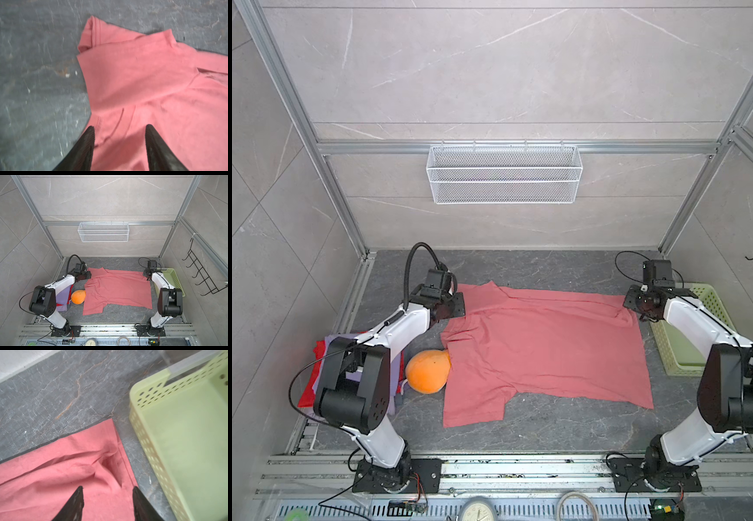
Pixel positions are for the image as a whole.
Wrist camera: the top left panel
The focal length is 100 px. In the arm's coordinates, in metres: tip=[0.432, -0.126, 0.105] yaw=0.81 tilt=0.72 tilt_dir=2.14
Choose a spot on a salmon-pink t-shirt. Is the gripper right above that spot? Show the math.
Salmon-pink t-shirt: pixel (157, 81)
Where the gripper would land: (109, 117)
Offset right in the picture ≈ 0.086 m
Offset up in the picture ≈ 0.059 m
Picture right, in the arm's axes = (cos(yaw), sin(yaw)) = (cos(0.81), sin(0.81)) = (0.689, 0.724)
Picture up, in the arm's axes = (-sin(yaw), cos(yaw)) = (-0.724, 0.689)
Move = offset right × picture right + offset up × picture up = 0.086 × (0.689, 0.724) + 0.059 × (-0.724, 0.689) = (0.017, 0.103) m
Goal = tip + move = (0.432, -0.126) + (0.017, 0.103) = (0.449, -0.023) m
Length of the move = √(0.017² + 0.103²) = 0.104 m
Lined up (within 0.02 m)? 0.104 ≥ 0.02, so no
